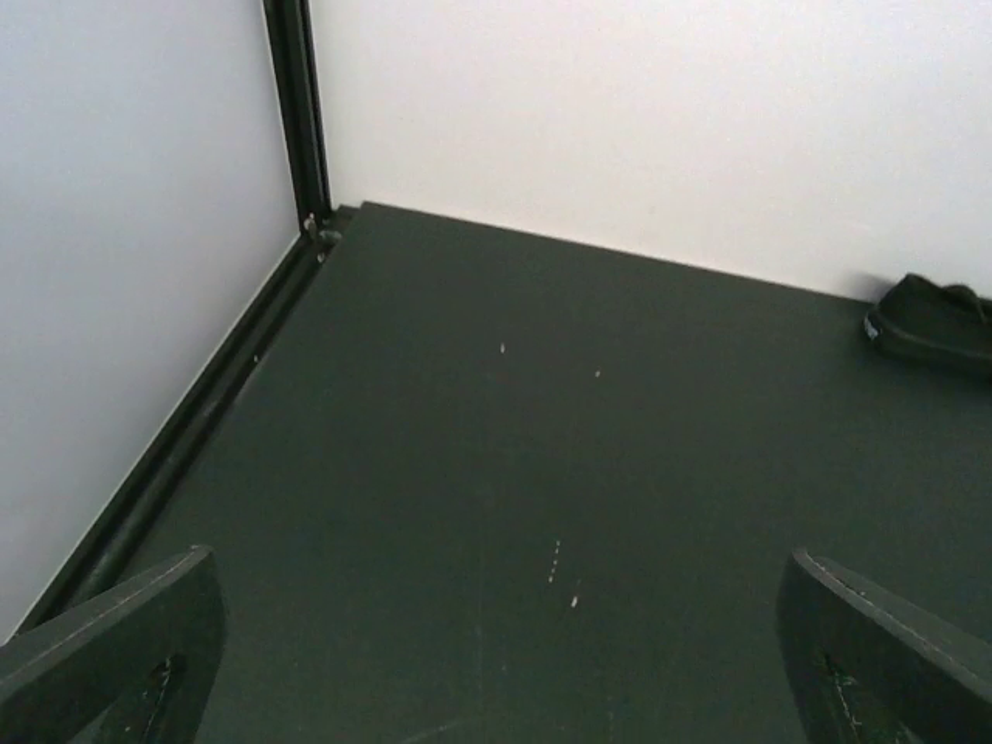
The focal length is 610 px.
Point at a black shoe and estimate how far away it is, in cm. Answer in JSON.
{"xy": [924, 321], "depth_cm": 55.6}
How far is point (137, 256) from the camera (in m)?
0.43
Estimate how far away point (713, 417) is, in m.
0.51
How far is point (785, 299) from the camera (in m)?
0.62
